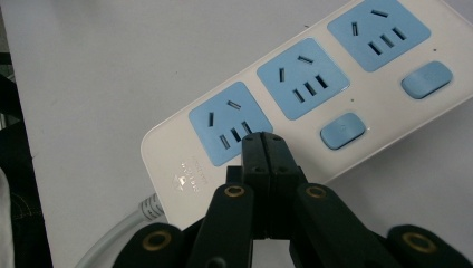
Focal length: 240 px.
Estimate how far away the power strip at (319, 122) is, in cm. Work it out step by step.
Actual size ≈ 6.8 cm
Opposite edges: (276, 49), (347, 169)
Size in the image = √((347 - 276)² + (169 - 49)²) = 139 px
Distance from the camera = focal length × actual size / size in the image = 240 × 6.8 / 139 = 11.7 cm
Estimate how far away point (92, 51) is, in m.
0.202
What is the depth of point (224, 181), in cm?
11.5
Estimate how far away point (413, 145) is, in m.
0.125
